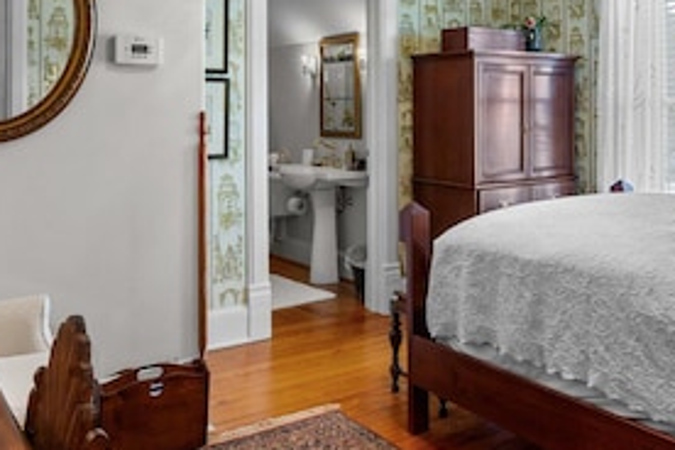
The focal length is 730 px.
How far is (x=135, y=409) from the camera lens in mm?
2839

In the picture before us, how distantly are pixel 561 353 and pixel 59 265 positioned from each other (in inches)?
75.1

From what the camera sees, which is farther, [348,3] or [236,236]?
[348,3]

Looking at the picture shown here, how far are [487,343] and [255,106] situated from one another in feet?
7.27

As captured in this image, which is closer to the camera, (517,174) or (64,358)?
(64,358)

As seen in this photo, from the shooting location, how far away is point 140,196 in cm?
314

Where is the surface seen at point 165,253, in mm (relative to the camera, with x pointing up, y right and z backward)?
(-98, -716, -3232)

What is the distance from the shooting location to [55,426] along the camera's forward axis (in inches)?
56.1

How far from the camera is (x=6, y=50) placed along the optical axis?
9.01 ft

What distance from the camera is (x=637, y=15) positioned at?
14.5 ft

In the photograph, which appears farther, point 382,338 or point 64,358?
point 382,338

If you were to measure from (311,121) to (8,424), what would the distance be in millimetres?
5066

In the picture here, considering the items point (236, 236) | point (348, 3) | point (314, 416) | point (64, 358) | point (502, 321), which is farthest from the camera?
point (348, 3)

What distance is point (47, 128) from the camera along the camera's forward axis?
290cm

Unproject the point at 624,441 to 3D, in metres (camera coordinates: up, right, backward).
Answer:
(-0.62, 0.85, -2.22)

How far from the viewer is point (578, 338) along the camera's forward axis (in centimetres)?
235

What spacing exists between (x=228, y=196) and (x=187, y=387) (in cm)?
162

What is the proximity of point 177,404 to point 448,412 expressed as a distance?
1.18 metres

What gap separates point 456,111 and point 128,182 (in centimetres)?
226

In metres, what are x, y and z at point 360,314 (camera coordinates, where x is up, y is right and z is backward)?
(-0.56, 0.17, -4.98)

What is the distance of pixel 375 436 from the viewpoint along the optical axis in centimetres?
309

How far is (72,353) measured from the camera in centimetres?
135

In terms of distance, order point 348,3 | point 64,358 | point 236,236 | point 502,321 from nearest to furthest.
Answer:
point 64,358 < point 502,321 < point 236,236 < point 348,3
